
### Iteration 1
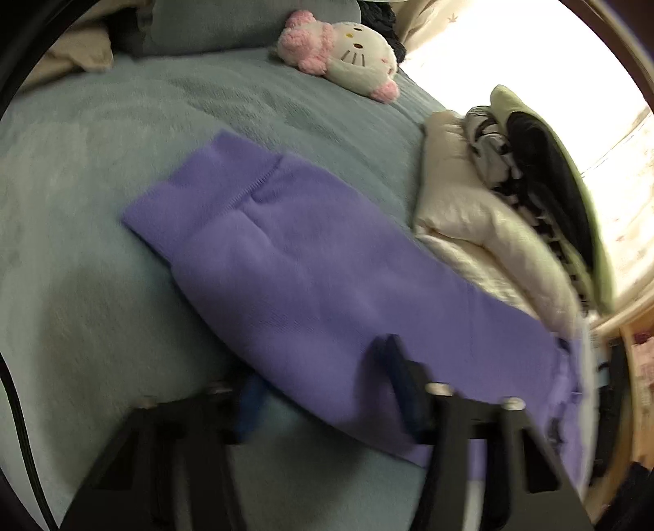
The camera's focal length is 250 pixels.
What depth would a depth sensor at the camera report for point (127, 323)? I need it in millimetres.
Roughly 72mm.


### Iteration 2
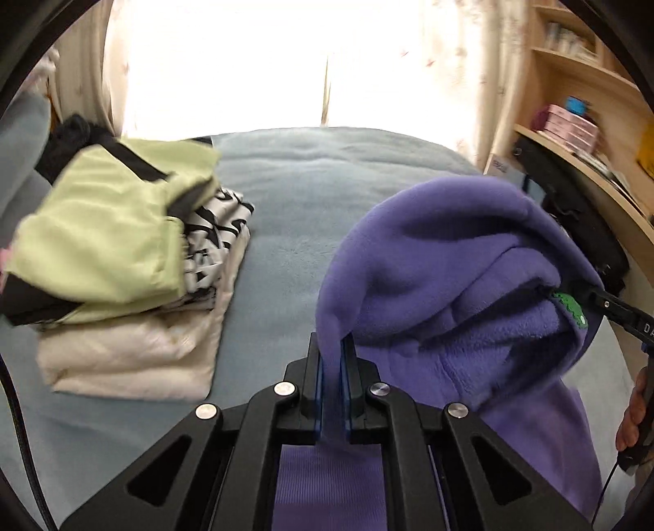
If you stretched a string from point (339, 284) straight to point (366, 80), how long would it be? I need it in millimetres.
Roughly 961mm.

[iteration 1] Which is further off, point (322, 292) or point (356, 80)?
Point (356, 80).


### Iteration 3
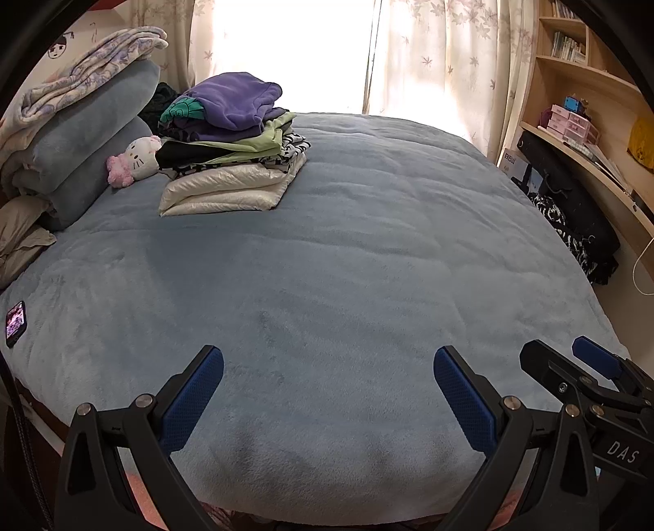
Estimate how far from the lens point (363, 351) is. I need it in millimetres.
Roughly 265mm.


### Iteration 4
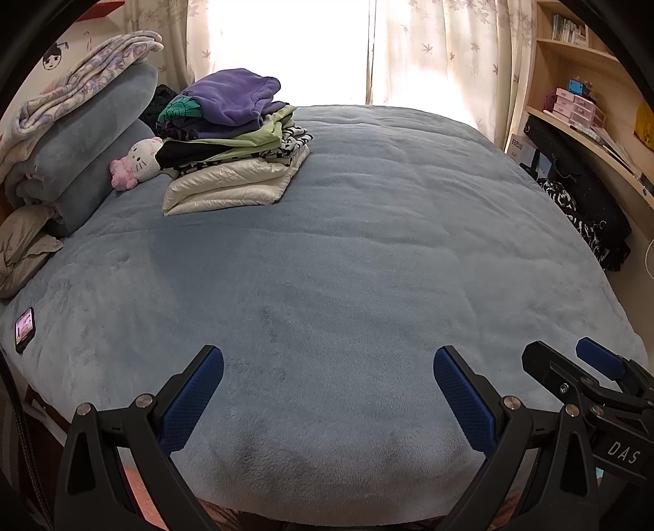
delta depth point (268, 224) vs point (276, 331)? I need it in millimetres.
Roughly 110mm.

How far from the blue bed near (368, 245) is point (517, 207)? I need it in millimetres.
Roughly 457mm.

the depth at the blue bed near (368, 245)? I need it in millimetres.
Roughly 359mm.

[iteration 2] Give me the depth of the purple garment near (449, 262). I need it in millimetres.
Roughly 123mm.

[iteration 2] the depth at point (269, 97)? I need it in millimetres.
Roughly 736mm.

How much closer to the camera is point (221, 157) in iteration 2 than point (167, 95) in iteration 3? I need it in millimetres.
257mm.

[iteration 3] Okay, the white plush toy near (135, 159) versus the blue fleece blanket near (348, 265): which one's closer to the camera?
The blue fleece blanket.

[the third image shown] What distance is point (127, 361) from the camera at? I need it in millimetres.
Roughly 217mm.

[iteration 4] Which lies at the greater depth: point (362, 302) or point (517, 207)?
Point (517, 207).

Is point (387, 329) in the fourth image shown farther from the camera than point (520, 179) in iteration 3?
No.

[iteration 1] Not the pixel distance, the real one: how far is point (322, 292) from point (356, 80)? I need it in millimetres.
Roughly 344mm.

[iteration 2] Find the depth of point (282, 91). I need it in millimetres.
Roughly 727mm.

